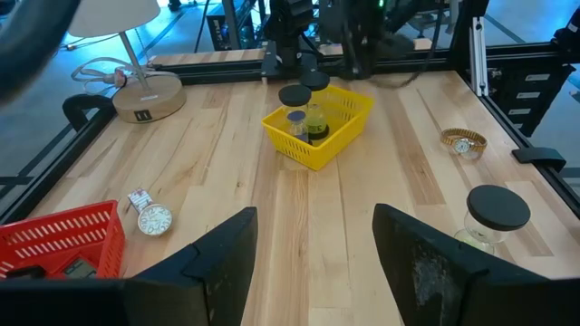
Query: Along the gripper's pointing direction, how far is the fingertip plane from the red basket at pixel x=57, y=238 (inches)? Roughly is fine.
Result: 8 inches.
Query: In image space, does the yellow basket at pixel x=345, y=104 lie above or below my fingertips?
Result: Above.
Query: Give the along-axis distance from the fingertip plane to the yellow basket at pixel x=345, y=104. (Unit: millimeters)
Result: 405 millimeters.
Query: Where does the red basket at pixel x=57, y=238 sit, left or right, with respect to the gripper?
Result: Left.
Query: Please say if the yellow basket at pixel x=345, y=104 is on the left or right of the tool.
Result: Right.
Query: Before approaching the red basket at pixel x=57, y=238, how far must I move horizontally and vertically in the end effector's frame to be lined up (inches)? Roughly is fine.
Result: Left 12 inches, then down 6 inches.
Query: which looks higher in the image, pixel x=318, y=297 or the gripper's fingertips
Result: The gripper's fingertips.
